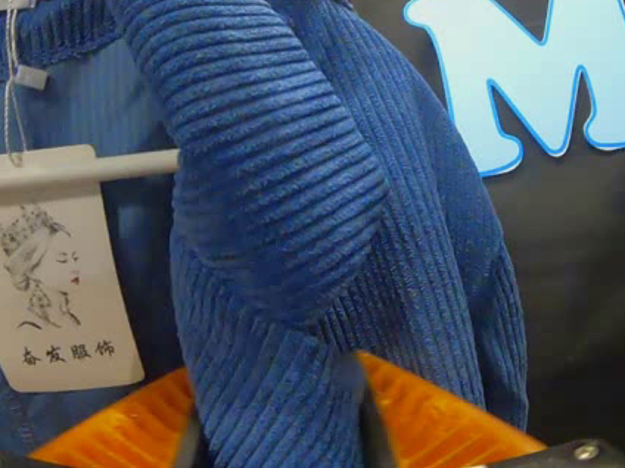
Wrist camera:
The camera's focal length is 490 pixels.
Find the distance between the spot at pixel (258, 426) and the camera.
approx. 4.0 in
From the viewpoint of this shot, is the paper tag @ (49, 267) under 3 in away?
no
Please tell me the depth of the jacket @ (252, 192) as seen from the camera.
approx. 3.7 in
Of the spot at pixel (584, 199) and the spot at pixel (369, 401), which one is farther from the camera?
the spot at pixel (584, 199)
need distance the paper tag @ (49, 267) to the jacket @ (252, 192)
approx. 3.8 in
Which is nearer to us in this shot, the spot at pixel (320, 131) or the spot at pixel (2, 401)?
the spot at pixel (320, 131)
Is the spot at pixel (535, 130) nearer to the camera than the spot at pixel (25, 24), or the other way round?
the spot at pixel (25, 24)
